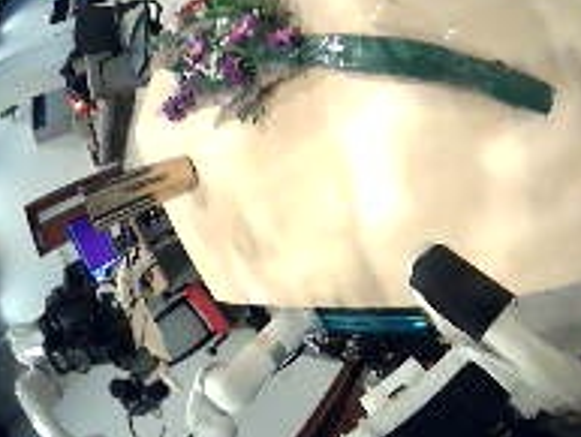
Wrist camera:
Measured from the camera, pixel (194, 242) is 78 centimetres away.
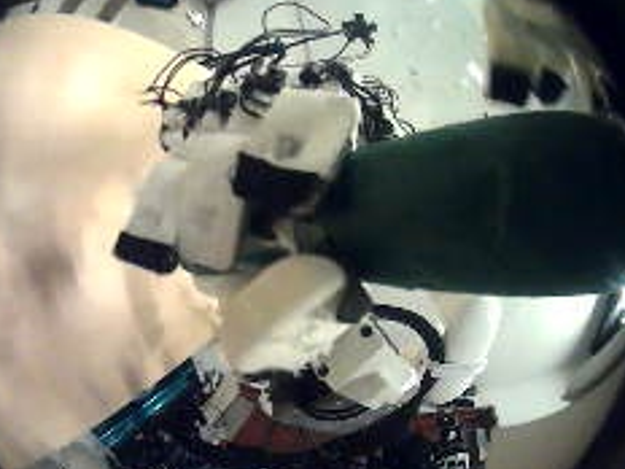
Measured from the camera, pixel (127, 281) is 22 centimetres away.
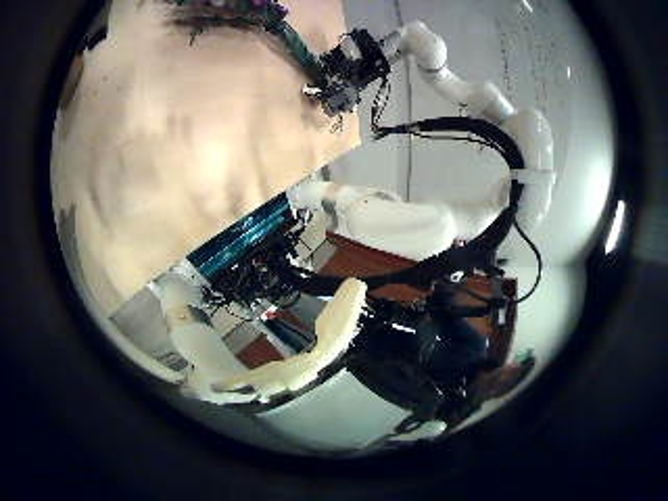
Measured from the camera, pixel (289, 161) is 41 centimetres away.
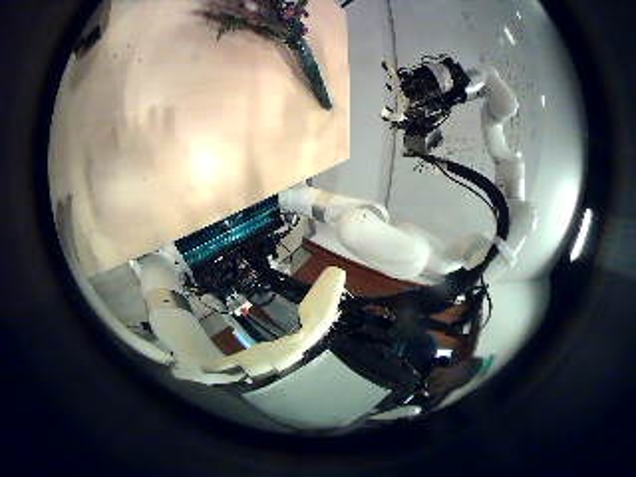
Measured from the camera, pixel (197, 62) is 19 centimetres away.
